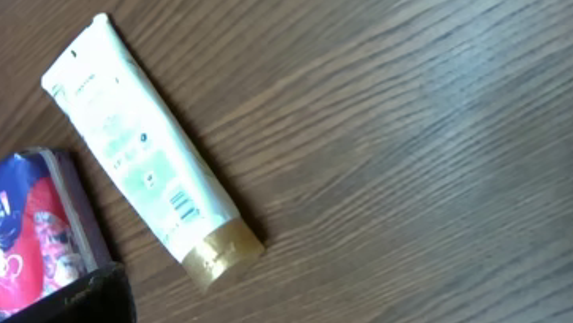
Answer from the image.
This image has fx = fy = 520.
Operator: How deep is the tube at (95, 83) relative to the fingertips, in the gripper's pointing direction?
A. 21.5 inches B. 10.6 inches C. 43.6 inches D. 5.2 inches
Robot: B. 10.6 inches
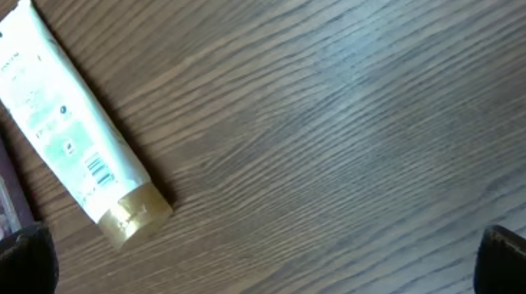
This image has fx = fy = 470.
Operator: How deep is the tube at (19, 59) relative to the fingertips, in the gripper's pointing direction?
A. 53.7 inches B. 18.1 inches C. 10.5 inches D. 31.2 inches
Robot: C. 10.5 inches
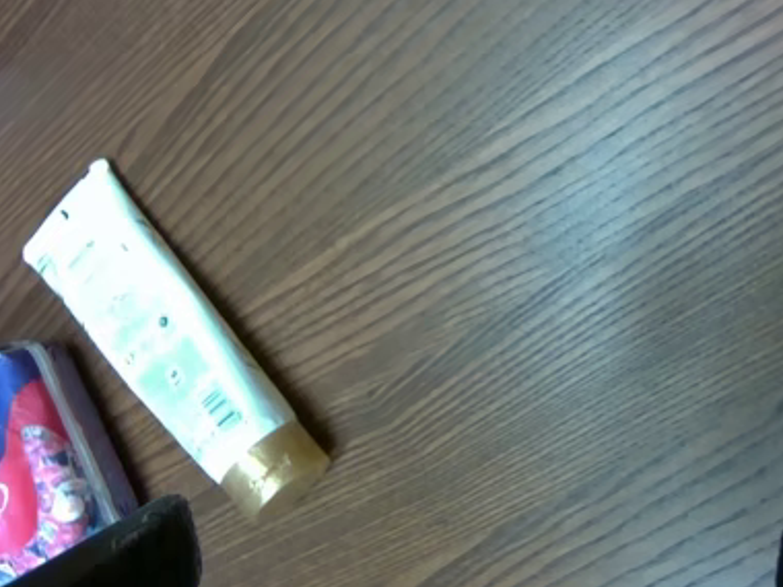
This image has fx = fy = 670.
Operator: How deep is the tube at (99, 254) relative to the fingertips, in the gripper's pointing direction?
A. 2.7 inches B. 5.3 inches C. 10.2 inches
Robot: C. 10.2 inches
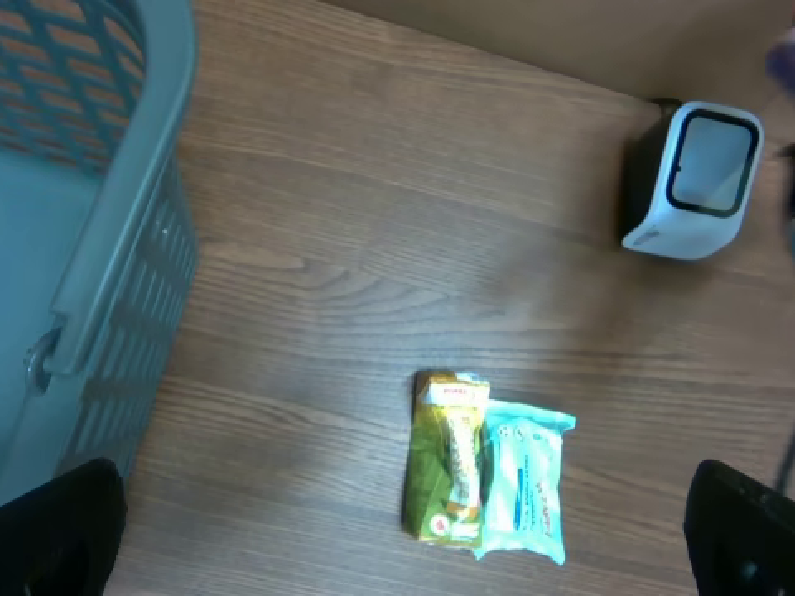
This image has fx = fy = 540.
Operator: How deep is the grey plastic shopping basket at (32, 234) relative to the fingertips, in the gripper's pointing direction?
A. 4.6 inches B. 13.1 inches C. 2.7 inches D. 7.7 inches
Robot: B. 13.1 inches
